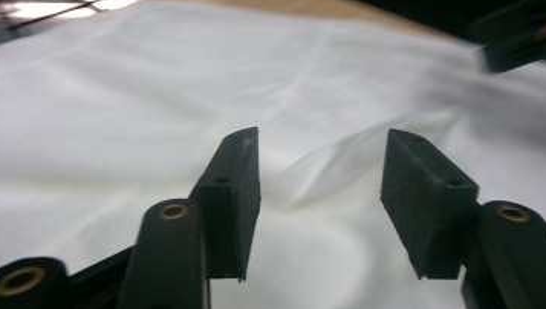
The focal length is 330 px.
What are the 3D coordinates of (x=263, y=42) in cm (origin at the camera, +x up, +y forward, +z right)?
(13.8, 40.6, -1.1)

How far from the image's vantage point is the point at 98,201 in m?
0.254

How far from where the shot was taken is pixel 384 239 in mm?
225

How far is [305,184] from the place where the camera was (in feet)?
0.843

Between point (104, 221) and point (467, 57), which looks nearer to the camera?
point (104, 221)

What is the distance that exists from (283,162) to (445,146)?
5.73 inches

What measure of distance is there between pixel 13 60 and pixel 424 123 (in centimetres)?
43.7

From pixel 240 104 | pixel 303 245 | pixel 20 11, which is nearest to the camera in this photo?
pixel 303 245

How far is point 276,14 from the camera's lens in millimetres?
452

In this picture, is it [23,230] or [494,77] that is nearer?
[23,230]

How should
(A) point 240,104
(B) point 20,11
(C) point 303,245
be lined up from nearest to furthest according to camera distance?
(C) point 303,245 → (A) point 240,104 → (B) point 20,11

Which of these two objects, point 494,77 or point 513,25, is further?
point 494,77

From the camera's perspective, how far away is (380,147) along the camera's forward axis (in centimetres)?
28.4

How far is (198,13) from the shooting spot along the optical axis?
451mm

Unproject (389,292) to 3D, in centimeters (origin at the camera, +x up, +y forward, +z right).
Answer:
(-8.5, 20.1, 7.1)

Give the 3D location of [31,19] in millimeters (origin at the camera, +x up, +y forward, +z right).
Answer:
(631, 1585, -1121)

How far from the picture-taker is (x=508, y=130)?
297 mm

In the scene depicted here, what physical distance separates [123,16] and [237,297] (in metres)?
0.401

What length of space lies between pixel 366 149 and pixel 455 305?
13.3 cm

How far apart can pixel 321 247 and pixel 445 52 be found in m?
0.315

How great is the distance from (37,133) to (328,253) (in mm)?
269

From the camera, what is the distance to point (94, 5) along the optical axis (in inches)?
65.99

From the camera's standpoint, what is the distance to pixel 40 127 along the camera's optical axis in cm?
30.6
